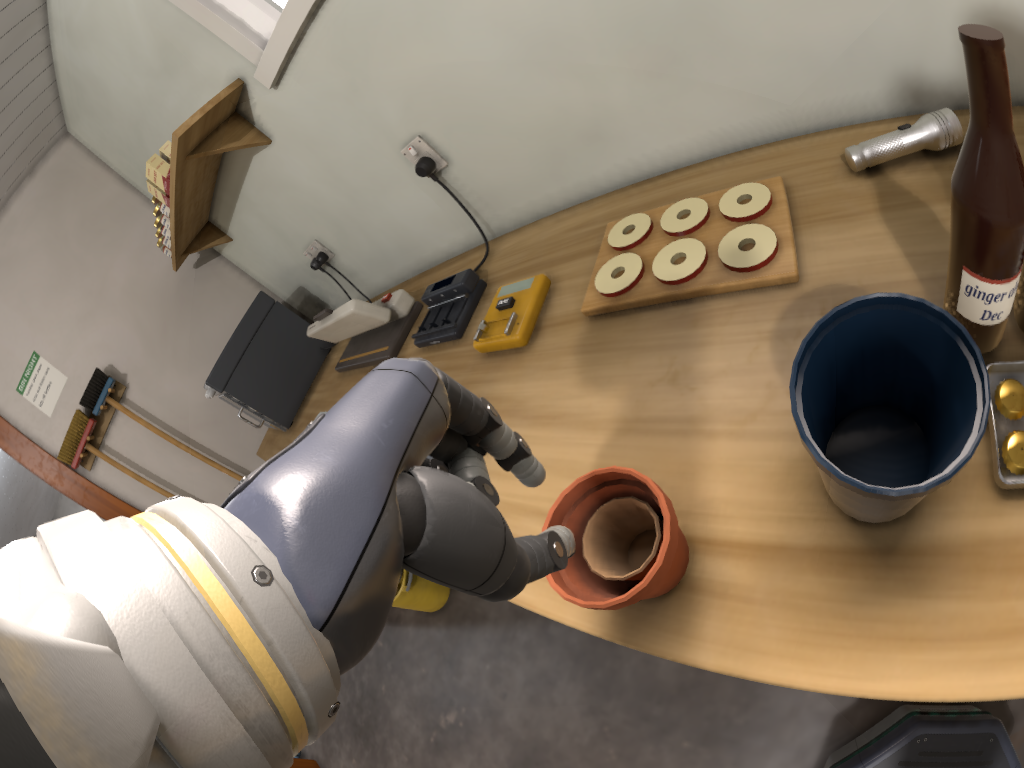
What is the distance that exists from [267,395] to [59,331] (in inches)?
39.23

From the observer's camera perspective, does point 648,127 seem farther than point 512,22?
Yes

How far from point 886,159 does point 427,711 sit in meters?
2.036

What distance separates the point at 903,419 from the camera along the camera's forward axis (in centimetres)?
19.8

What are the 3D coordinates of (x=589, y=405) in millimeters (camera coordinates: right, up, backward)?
(80, -22, -421)

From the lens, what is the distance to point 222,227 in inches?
45.17

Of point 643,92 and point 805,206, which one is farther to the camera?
point 643,92

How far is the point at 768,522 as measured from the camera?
0.243m

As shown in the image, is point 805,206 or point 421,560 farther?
point 805,206

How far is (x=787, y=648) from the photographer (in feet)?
0.609

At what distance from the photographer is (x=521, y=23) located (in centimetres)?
40.4

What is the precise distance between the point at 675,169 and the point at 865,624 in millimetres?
616

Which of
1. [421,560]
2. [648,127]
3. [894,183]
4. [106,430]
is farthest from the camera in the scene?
[106,430]

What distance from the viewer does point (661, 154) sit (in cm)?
52.8

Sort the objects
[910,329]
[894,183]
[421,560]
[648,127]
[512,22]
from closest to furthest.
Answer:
[421,560]
[910,329]
[894,183]
[512,22]
[648,127]

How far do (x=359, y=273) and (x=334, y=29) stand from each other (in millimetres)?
766

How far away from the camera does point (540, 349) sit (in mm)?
526

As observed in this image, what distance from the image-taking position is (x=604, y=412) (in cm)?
40.3

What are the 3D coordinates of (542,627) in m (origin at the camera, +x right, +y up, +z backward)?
(0.104, -0.832, -1.239)

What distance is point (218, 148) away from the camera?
633 mm

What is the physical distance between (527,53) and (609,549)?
1.999 feet

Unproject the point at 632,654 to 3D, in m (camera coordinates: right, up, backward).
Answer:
(0.354, -0.796, -0.997)

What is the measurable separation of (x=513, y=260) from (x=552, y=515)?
54.2 cm
